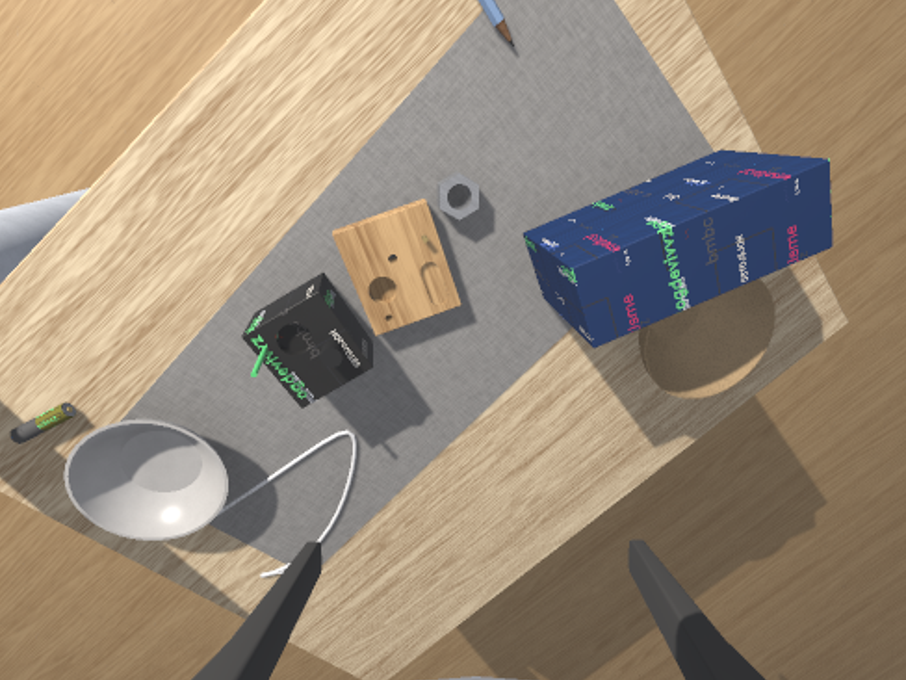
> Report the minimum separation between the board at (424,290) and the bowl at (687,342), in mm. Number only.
162
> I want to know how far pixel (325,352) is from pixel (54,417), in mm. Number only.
247
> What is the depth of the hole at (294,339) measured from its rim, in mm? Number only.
8
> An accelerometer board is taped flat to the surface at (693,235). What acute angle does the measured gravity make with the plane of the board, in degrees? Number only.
90
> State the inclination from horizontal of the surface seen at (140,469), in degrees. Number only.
0
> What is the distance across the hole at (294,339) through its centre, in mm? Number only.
27
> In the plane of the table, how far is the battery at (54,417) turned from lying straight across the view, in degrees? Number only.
26
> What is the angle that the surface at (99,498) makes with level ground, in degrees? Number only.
54
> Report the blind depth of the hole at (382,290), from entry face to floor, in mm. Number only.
11
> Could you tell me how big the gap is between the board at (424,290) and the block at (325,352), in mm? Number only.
9
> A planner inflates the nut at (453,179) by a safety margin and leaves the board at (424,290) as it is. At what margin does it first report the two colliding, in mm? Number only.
8
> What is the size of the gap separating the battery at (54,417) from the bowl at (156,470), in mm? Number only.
26
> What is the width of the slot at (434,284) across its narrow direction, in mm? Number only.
17
